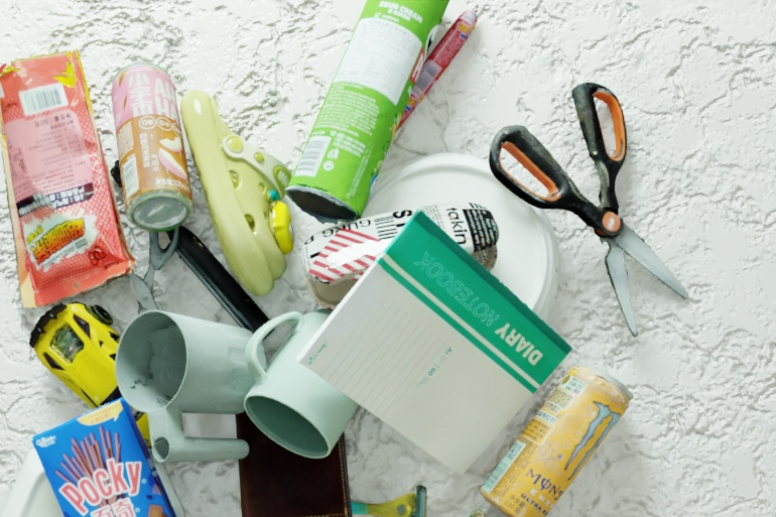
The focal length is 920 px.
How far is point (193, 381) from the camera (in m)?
0.733
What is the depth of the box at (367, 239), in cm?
77.3
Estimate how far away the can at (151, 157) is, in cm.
80.0
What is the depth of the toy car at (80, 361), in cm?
82.2
